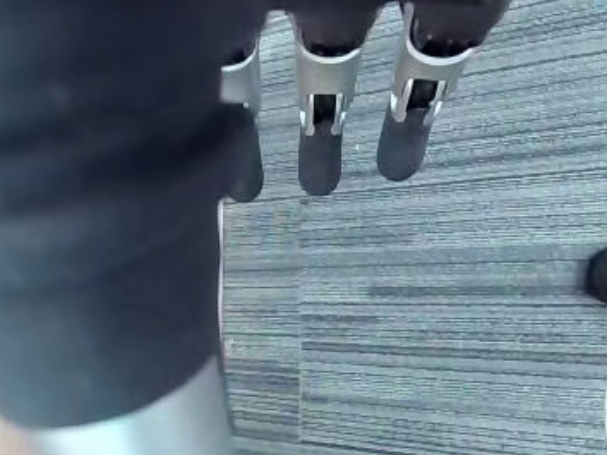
Q1. How far away does point 564,423 sit from the point where this was shot?
A1. 55.5 cm

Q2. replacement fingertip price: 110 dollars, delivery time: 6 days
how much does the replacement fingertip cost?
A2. 110 dollars

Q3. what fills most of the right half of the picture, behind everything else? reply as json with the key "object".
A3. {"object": "carpet"}

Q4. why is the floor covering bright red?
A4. it isn't red, it's a greyish colour.

Q5. Is point 510,419 more distant from the camera than 100 cm?
A5. No

Q6. How far apart are the grey striped carpet near 494,354 and point 482,67 in real space, point to point?
A6. 31.8 cm

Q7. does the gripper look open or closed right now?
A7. it looks open, with the fingers extended and nothing held between them.

Q8. Tell me the distance from the viewpoint to point 537,19.
A8. 61.8 cm

